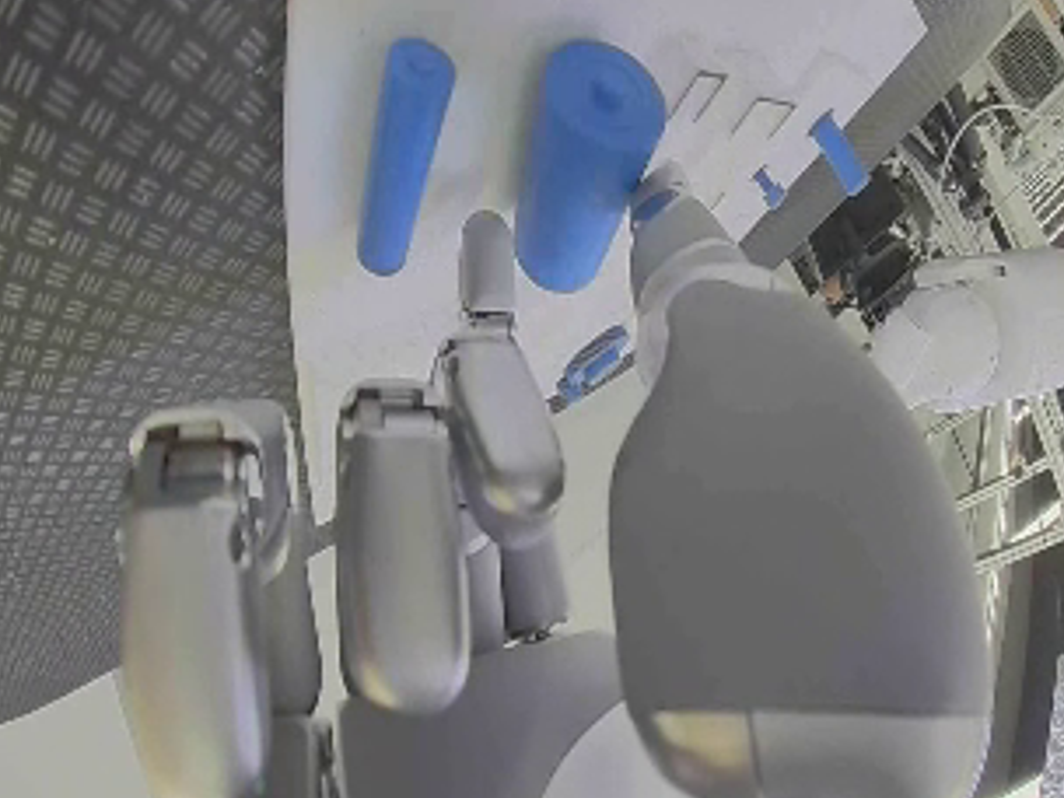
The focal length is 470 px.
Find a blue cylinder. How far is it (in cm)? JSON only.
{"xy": [418, 82], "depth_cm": 8.8}
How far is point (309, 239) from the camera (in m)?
0.118
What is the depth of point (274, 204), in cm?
10.7
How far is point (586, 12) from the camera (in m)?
0.108
